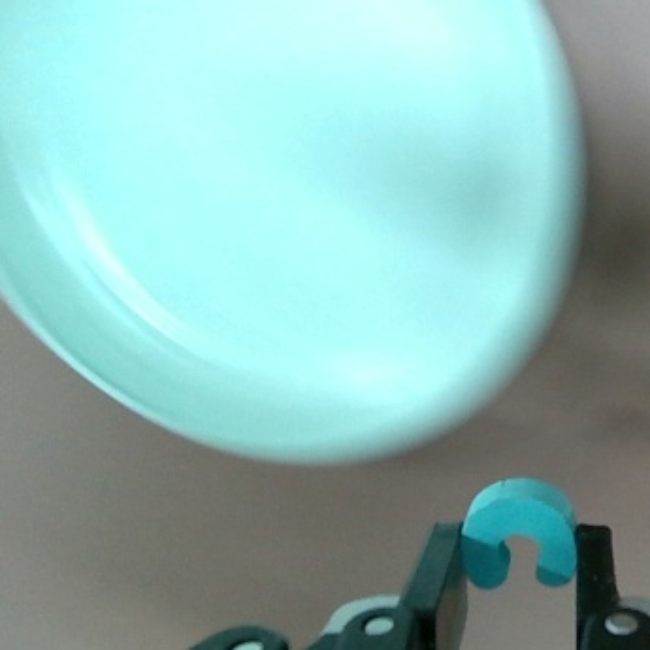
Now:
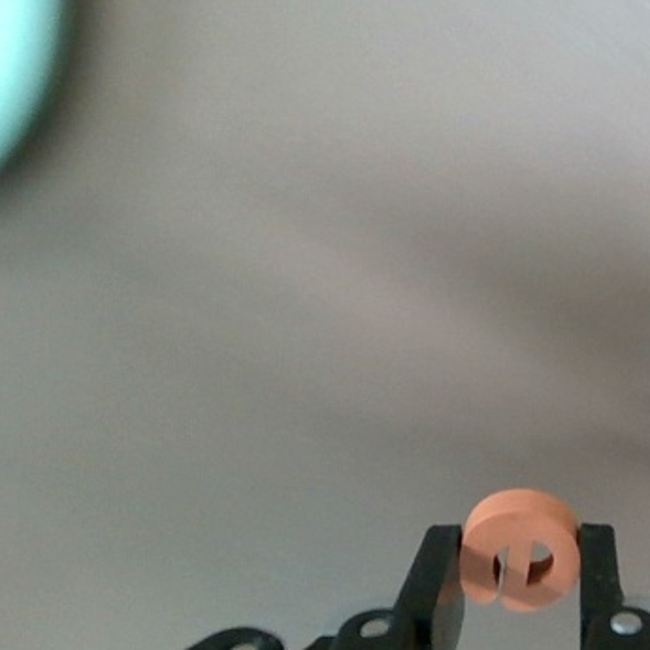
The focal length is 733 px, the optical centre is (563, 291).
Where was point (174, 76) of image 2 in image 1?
out of view
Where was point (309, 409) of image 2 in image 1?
out of view
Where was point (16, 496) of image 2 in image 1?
out of view
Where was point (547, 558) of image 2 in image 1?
moved
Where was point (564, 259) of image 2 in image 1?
out of view
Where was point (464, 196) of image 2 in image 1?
out of view
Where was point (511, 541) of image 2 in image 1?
moved
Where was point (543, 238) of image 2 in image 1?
out of view
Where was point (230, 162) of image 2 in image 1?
out of view
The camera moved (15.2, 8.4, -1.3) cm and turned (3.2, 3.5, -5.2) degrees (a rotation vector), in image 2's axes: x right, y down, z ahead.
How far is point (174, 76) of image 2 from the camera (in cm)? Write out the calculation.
In image 1: out of view, so can't triangulate
Depth by eye ≈ 24.4 cm
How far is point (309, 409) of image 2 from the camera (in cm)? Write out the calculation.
In image 1: out of view, so can't triangulate
Depth by eye ≈ 27.2 cm
